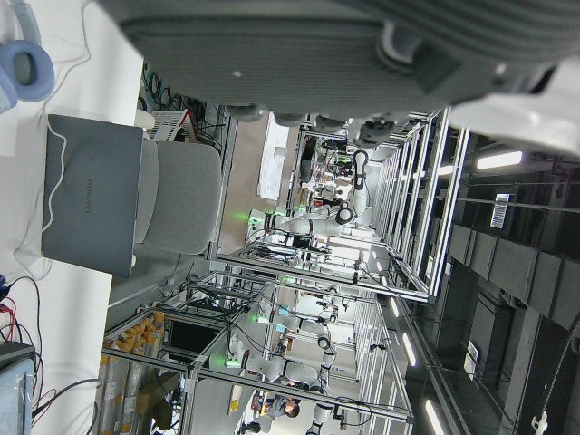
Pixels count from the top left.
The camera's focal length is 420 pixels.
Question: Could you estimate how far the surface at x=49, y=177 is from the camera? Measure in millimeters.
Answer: Approximately 879 mm

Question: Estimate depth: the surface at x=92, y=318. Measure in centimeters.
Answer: Approximately 105.4 cm

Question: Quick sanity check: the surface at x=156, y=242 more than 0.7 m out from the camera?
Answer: Yep

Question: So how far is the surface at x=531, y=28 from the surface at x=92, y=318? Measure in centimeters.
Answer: Approximately 115.9 cm

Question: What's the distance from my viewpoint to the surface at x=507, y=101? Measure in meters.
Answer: Approximately 0.100 m

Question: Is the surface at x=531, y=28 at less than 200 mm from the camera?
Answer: Yep

